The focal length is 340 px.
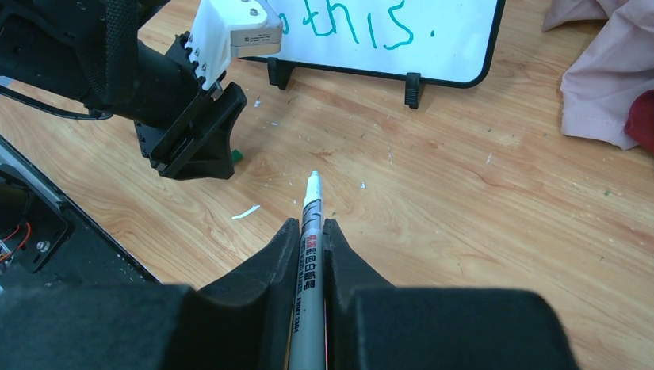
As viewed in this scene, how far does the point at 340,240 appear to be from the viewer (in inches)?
4.56

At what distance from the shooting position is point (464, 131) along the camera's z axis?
0.323 metres

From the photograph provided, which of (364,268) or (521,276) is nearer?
(364,268)

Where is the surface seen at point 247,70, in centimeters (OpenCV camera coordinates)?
(-10.1, -14.5, 43.1)

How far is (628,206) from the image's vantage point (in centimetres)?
26.4

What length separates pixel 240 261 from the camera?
341 mm

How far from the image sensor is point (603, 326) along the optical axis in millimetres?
243

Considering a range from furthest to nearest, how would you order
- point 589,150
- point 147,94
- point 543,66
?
point 543,66, point 589,150, point 147,94

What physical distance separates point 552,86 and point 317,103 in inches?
9.12

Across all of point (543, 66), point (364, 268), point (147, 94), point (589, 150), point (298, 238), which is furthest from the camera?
point (543, 66)

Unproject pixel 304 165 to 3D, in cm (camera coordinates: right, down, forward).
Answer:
(-2.3, -2.1, 35.9)

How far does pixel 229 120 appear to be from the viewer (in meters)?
0.281

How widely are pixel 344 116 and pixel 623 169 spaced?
24.8 centimetres

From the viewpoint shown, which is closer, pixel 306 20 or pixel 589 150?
pixel 589 150

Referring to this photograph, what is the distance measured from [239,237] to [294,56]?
0.204 m

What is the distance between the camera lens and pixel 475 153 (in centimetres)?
31.3

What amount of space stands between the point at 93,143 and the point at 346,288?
515 millimetres

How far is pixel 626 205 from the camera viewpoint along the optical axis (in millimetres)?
265

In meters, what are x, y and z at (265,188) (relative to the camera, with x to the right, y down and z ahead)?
(-0.066, 0.004, 0.363)

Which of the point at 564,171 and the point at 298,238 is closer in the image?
the point at 298,238

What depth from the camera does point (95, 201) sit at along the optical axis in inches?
16.80

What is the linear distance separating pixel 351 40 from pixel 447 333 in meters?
0.341

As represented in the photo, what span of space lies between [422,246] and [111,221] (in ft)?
1.181
